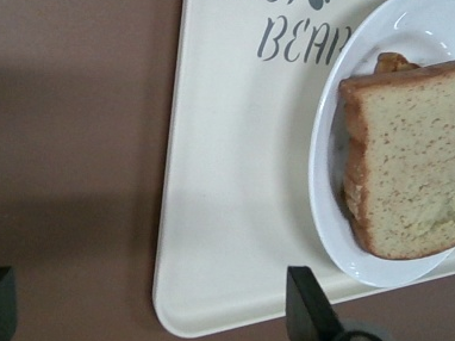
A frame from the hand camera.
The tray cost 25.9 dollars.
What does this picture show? It shows sliced bread on a white plate, resting on a cream tray with dark lettering on a brown surface.
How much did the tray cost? 25.9 dollars
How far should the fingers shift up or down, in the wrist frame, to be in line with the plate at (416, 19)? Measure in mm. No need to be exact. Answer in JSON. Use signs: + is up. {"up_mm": 107}
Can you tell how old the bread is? No, the photo can't show how old the bread is.
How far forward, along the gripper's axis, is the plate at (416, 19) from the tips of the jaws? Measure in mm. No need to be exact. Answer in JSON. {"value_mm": 181}
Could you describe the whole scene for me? A cream-coloured tray with dark printed lettering sits on a brown surface. A white plate holding sliced bread with a brown crust rests on the right side of the tray, partly out of view. Dark gripper parts show along the bottom and at the lower left.
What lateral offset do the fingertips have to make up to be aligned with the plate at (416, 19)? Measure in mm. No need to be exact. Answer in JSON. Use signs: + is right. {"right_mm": 181}
